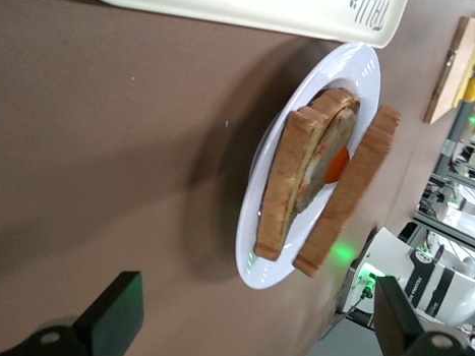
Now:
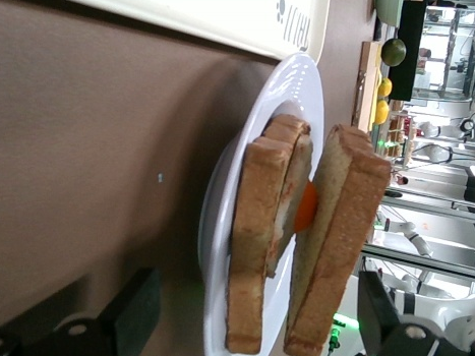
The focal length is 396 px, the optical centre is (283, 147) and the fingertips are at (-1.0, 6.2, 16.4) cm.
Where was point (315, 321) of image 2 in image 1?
[316, 248]
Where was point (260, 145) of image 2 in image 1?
[299, 114]
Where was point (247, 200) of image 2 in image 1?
[283, 151]
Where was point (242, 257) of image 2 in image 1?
[274, 191]
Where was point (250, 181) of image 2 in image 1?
[287, 138]
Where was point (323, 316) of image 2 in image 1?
[322, 246]
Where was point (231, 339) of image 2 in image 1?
[257, 246]
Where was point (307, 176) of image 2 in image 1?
[344, 142]
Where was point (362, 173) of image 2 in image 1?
[366, 147]
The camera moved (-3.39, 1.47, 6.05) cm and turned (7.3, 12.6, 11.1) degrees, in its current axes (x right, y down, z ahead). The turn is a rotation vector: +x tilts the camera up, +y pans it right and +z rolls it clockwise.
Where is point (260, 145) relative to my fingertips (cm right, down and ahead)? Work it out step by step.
Same point in image 1: (299, 114)
Lens distortion: small
With the camera's turn undone = (299, 114) rotated by (-7.3, -12.6, -11.1) degrees = (210, 170)
Parallax in x = 210 − 260 = -50 px
Pixels from centre = 210 − 283 = -73 px
Depth = (focal length × move right − pixels from centre × move ahead) / parallax = (396 × (-3.39) − (-73) × 6.05) / (-50) = (-1342.44 − (-441.65)) / (-50) = -900.79 / (-50) = 18.0 cm
Right of the camera = (x − centre x) × depth / focal length = (260 − 283) × 18.0 / 396 = -1.0 cm
Down from the camera = (y − centre y) × depth / focal length = (145 − 147) × 18.0 / 396 = -0.1 cm
Offset = (right, down, depth) − fingertips = (-1.0, -0.1, 18.0) − (-1.0, 6.2, 16.4) = (0.0, -6.3, 1.6) cm
Between the fingers? no
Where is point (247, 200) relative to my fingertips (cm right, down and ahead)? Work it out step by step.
Same point in image 1: (283, 151)
Lens distortion: small
With the camera's turn undone = (283, 151) rotated by (-7.3, -12.6, -11.1) degrees = (200, 211)
Parallax in x = 200 − 247 = -47 px
Pixels from centre = 200 − 283 = -83 px
Depth = (focal length × move right − pixels from centre × move ahead) / parallax = (396 × (-3.39) − (-83) × 6.05) / (-47) = (-1342.44 − (-502.15)) / (-47) = -840.29 / (-47) = 17.9 cm
Right of the camera = (x − centre x) × depth / focal length = (247 − 283) × 17.9 / 396 = -1.6 cm
Down from the camera = (y − centre y) × depth / focal length = (200 − 147) × 17.9 / 396 = 2.4 cm
Offset = (right, down, depth) − fingertips = (-1.6, 2.4, 17.9) − (-1.0, 6.2, 16.4) = (-0.6, -3.8, 1.5) cm
Between the fingers? no
